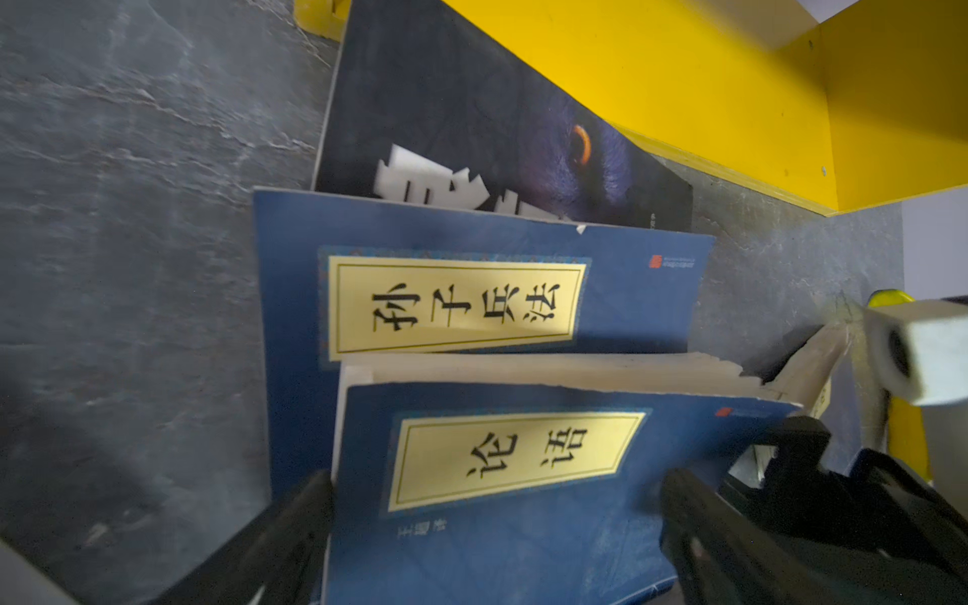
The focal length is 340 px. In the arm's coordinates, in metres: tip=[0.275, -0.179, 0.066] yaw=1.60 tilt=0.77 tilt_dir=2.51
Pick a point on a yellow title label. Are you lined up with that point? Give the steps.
Yellow title label: pixel (462, 457)
Where the gripper would land if lowered straight down: (470, 482)
Error right in the image ≈ -0.004 m
Error up in the image ≈ 0.008 m
Image right, in the arm's axes = (cos(yaw), sin(yaw)) = (cos(1.60), sin(1.60)) = (-0.029, 1.000)
Image up, in the arm's axes = (-sin(yaw), cos(yaw)) = (-1.000, -0.029)
Move = error right × image right + error up × image up = -0.004 × (-0.029, 1.000) + 0.008 × (-1.000, -0.029) = (-0.008, -0.004) m
New position = tip + move = (0.275, -0.179) + (-0.008, -0.004) = (0.267, -0.183) m
Length of the move = √((-0.008)² + (-0.004)²) = 0.009 m
Lined up (within 0.02 m)? 0.009 < 0.02, so yes
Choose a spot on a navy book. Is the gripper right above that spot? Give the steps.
Navy book: pixel (381, 276)
Where the gripper would land if lowered straight down: (470, 482)
Error right in the image ≈ -0.026 m
Error up in the image ≈ 0.058 m
Image right, in the arm's axes = (cos(yaw), sin(yaw)) = (cos(1.60), sin(1.60)) = (-0.029, 1.000)
Image up, in the arm's axes = (-sin(yaw), cos(yaw)) = (-1.000, -0.029)
Move = error right × image right + error up × image up = -0.026 × (-0.029, 1.000) + 0.058 × (-1.000, -0.029) = (-0.057, -0.028) m
New position = tip + move = (0.275, -0.179) + (-0.057, -0.028) = (0.218, -0.207) m
Length of the move = √((-0.057)² + (-0.028)²) = 0.064 m
Lined up (within 0.02 m)? 0.064 ≥ 0.02, so no
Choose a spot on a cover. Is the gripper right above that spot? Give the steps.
Cover: pixel (451, 129)
Where the gripper would land if lowered straight down: (470, 482)
Error right in the image ≈ 0.001 m
Error up in the image ≈ 0.115 m
Image right, in the arm's axes = (cos(yaw), sin(yaw)) = (cos(1.60), sin(1.60)) = (-0.029, 1.000)
Image up, in the arm's axes = (-sin(yaw), cos(yaw)) = (-1.000, -0.029)
Move = error right × image right + error up × image up = 0.001 × (-0.029, 1.000) + 0.115 × (-1.000, -0.029) = (-0.115, -0.002) m
New position = tip + move = (0.275, -0.179) + (-0.115, -0.002) = (0.160, -0.181) m
Length of the move = √((-0.115)² + (-0.002)²) = 0.115 m
Lined up (within 0.02 m)? 0.115 ≥ 0.02, so no
